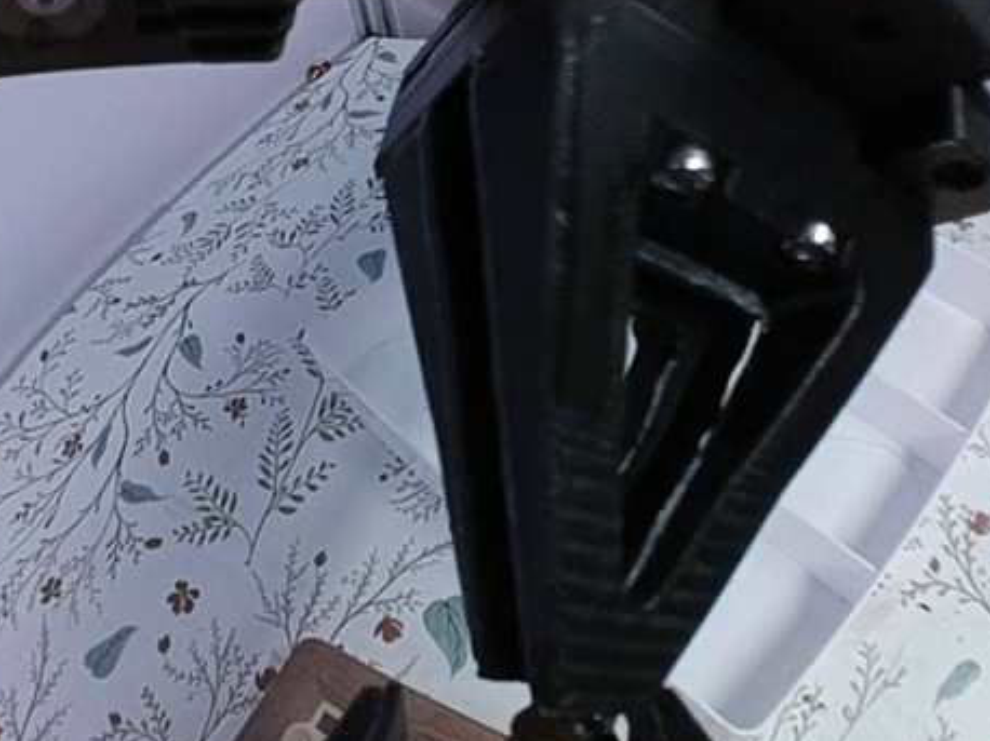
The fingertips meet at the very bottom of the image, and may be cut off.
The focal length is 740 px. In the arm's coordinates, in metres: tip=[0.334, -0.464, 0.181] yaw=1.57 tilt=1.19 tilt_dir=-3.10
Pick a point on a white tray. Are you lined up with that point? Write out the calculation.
White tray: at (850, 506)
Spot straight below the gripper: (517, 717)
Offset right in the picture ≈ 0.124 m
Offset up in the picture ≈ 0.118 m
Picture right, in the arm's axes = (cos(yaw), sin(yaw)) = (cos(1.57), sin(1.57)) = (0.001, 1.000)
Picture up, in the arm's axes = (-sin(yaw), cos(yaw)) = (-1.000, 0.001)
Move = offset right × picture right + offset up × picture up = 0.124 × (0.001, 1.000) + 0.118 × (-1.000, 0.001) = (-0.118, 0.124) m
Goal = tip + move = (0.334, -0.464) + (-0.118, 0.124) = (0.216, -0.340) m
Length of the move = √((-0.118)² + 0.124²) = 0.171 m
Lined up (within 0.02 m)? 0.171 ≥ 0.02, so no
